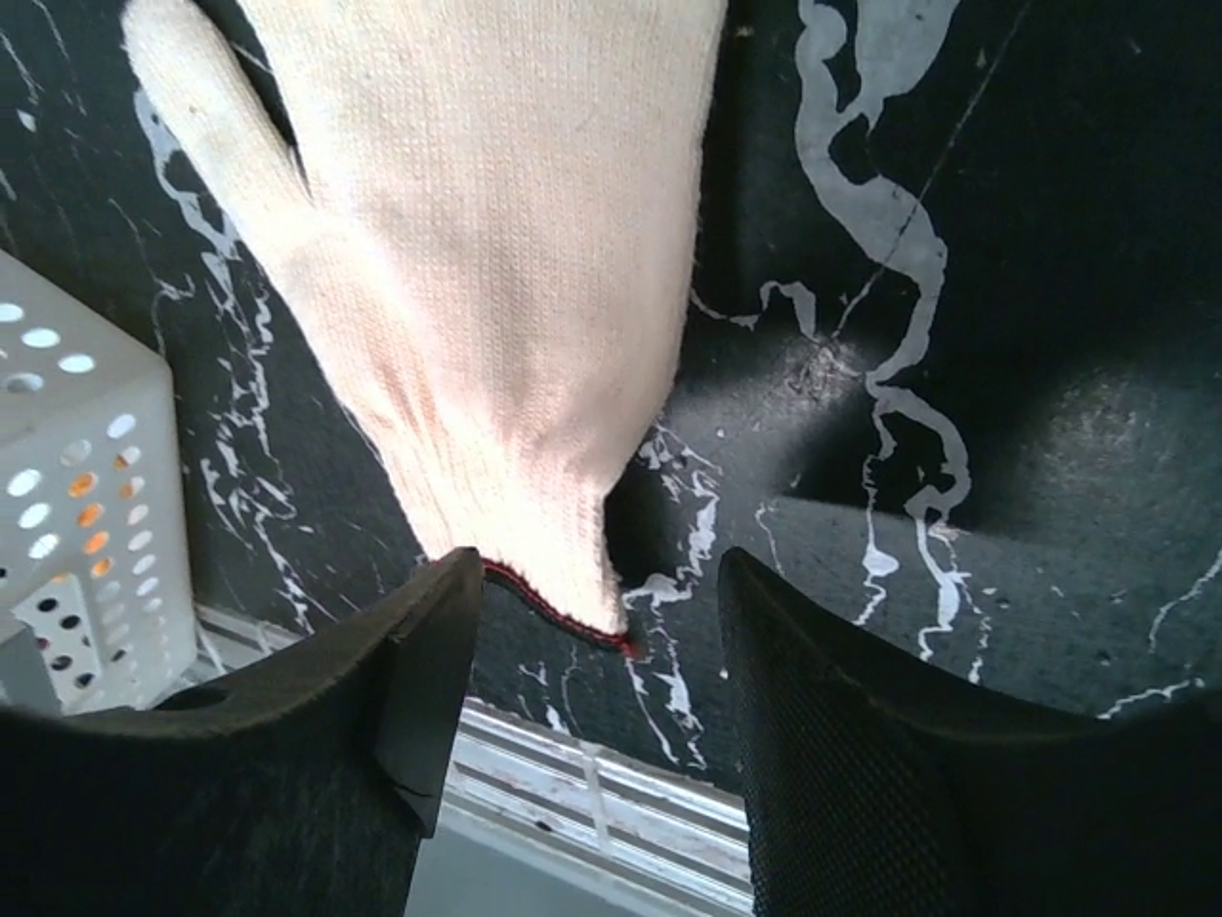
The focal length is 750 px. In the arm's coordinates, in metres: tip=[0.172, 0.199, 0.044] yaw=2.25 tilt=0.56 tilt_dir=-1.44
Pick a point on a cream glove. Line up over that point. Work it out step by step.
Cream glove: at (478, 237)
Where the gripper would land: (668, 482)
Error right in the image ~ -0.040 m
Error up in the image ~ 0.054 m
Image right, in the arm's axes = (cos(yaw), sin(yaw)) = (cos(2.25), sin(2.25)) = (-0.628, 0.778)
Image up, in the arm's axes = (-sin(yaw), cos(yaw)) = (-0.778, -0.628)
Move = error right * image right + error up * image up = -0.040 * (-0.628, 0.778) + 0.054 * (-0.778, -0.628) = (-0.017, -0.065) m
Goal = tip + move = (0.172, 0.199) + (-0.017, -0.065) = (0.155, 0.134) m
Distance to move = sqrt((-0.017)**2 + (-0.065)**2) = 0.067 m
Lined up before moving (within 0.02 m)? 0.067 >= 0.02, so no
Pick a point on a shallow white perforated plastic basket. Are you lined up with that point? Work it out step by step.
Shallow white perforated plastic basket: at (96, 577)
Where the gripper would land: (668, 482)
Error right in the image ~ -0.195 m
Error up in the image ~ -0.078 m
Image right, in the arm's axes = (cos(yaw), sin(yaw)) = (cos(2.25), sin(2.25)) = (-0.628, 0.778)
Image up, in the arm's axes = (-sin(yaw), cos(yaw)) = (-0.778, -0.628)
Move = error right * image right + error up * image up = -0.195 * (-0.628, 0.778) + (-0.078) * (-0.778, -0.628) = (0.183, -0.103) m
Goal = tip + move = (0.172, 0.199) + (0.183, -0.103) = (0.355, 0.096) m
Distance to move = sqrt(0.183**2 + (-0.103)**2) = 0.210 m
Lined up (within 0.02 m)? 0.210 >= 0.02, so no
